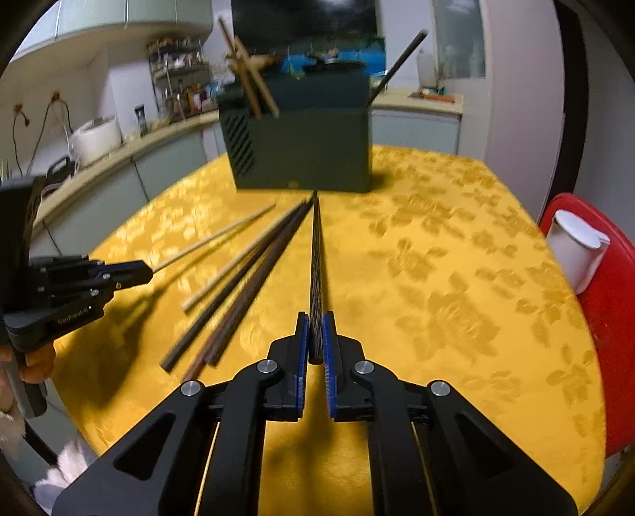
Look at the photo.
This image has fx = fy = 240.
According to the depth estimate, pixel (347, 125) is 25.5 centimetres from the camera.
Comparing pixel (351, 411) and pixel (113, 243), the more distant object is pixel (113, 243).
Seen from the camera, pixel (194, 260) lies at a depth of 23.6 centimetres.
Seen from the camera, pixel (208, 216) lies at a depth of 31.1 centimetres.
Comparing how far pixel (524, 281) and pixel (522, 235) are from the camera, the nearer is pixel (524, 281).
